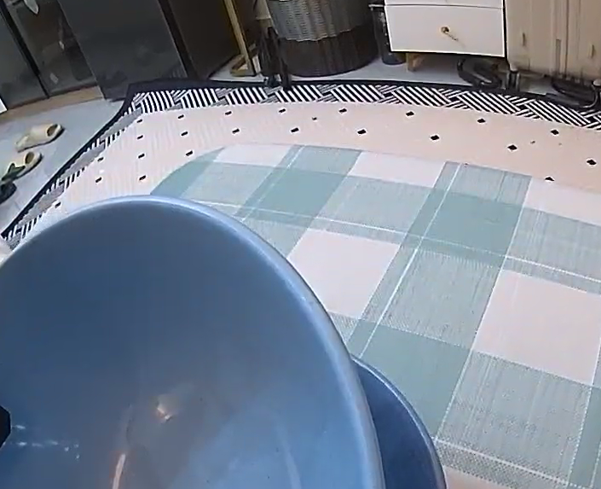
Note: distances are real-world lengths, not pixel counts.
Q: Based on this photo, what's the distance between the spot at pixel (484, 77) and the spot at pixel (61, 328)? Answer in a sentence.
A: The direct distance between the spot at pixel (484, 77) and the spot at pixel (61, 328) works out to 162.7 centimeters.
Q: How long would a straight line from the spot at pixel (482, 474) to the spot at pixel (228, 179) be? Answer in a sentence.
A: Between the spot at pixel (482, 474) and the spot at pixel (228, 179), the distance is 37.8 centimeters.
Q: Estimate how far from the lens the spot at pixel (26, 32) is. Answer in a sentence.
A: From the lens, the spot at pixel (26, 32) is about 227.8 centimeters away.
